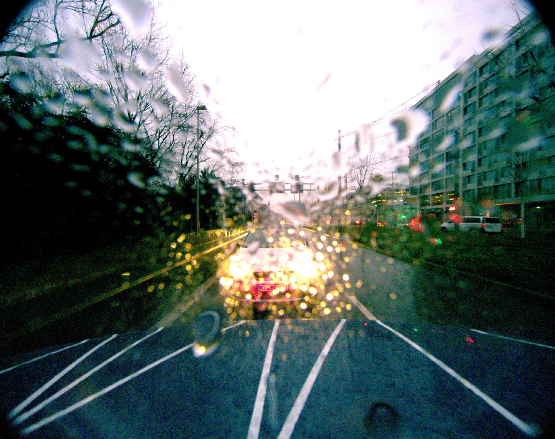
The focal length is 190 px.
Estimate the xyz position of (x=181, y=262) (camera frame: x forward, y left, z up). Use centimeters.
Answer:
(767, 383, -159)

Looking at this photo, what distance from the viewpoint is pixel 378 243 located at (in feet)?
37.0

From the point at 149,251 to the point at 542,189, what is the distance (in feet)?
157

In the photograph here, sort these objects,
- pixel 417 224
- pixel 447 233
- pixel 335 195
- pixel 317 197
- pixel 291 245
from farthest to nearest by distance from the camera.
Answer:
pixel 317 197, pixel 417 224, pixel 335 195, pixel 447 233, pixel 291 245

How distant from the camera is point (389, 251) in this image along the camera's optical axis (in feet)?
27.5

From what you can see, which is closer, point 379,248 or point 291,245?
point 291,245

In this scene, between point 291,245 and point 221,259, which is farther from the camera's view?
point 221,259

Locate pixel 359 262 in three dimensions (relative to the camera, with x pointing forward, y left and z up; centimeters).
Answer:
(721, -299, -150)

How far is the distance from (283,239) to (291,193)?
2425 centimetres

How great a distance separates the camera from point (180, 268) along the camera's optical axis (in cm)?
719

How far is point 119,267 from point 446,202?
199ft

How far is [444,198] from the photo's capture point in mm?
46509

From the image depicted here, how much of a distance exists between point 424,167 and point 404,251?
59.3 metres

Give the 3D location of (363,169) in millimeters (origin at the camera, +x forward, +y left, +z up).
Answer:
(13637, -5964, 3654)

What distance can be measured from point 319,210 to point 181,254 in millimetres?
22417

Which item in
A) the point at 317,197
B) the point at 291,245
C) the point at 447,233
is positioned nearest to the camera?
the point at 291,245

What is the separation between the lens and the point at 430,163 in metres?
51.6

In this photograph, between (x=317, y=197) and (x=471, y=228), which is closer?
(x=471, y=228)

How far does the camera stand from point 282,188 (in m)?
29.0

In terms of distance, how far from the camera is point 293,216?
7975 cm

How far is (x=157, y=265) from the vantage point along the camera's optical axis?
280 inches

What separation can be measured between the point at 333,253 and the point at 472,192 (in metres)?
46.3

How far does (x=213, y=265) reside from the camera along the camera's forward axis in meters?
7.55
